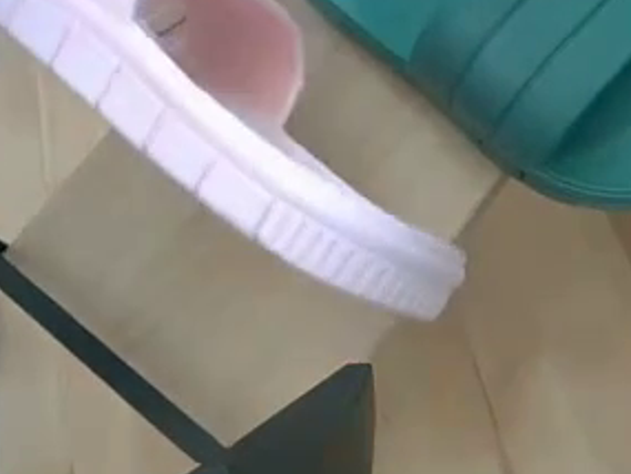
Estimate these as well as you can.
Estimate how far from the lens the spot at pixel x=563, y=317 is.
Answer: It's 0.429 meters away.
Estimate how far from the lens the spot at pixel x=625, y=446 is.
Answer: It's 0.387 meters away.
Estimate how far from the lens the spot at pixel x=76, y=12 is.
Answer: It's 0.266 meters away.
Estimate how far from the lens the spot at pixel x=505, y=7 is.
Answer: It's 0.284 meters away.
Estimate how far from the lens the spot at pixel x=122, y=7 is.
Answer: It's 0.261 meters away.
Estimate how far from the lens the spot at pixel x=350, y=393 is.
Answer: It's 0.093 meters away.
